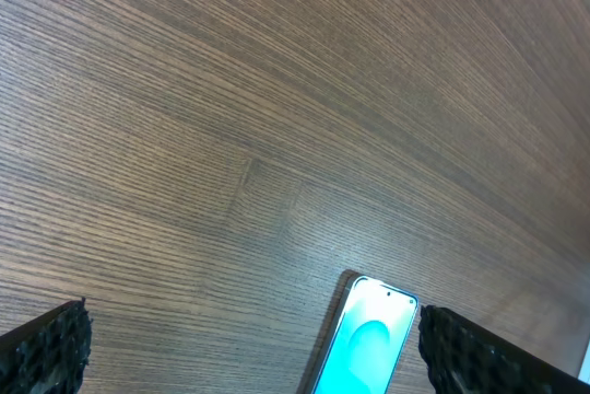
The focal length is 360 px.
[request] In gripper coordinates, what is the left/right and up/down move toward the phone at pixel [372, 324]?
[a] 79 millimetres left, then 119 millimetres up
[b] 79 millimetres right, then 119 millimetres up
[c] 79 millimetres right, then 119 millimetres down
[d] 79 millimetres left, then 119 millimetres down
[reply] [c] 79 millimetres right, then 119 millimetres down
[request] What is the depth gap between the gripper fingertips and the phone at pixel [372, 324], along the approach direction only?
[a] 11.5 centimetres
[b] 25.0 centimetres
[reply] [a] 11.5 centimetres
